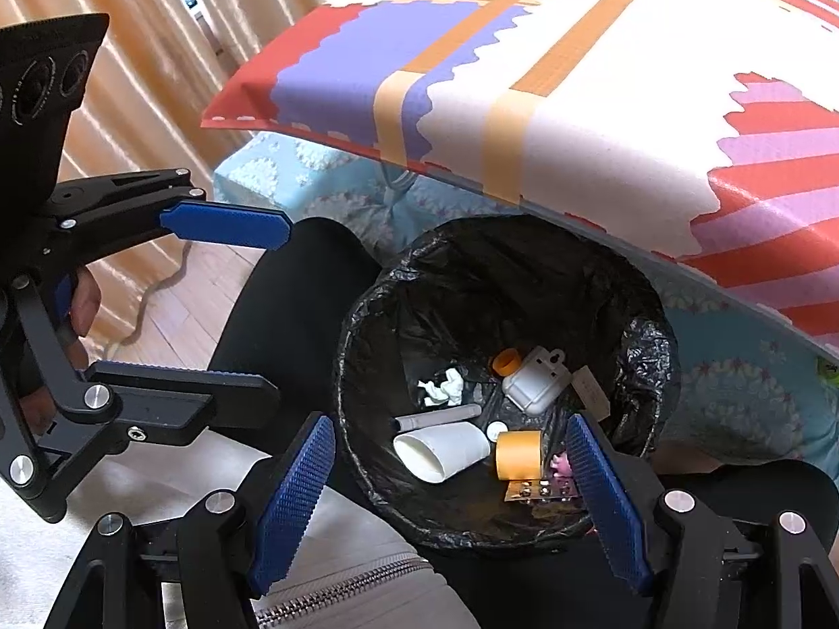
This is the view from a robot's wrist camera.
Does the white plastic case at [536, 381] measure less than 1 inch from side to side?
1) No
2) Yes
1

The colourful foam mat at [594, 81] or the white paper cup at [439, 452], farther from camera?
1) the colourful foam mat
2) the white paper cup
2

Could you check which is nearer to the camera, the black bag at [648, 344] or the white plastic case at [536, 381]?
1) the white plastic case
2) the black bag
2

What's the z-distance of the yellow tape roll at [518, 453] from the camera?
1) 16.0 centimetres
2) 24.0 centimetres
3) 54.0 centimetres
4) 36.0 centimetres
4

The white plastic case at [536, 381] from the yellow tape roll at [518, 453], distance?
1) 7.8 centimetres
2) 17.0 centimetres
1

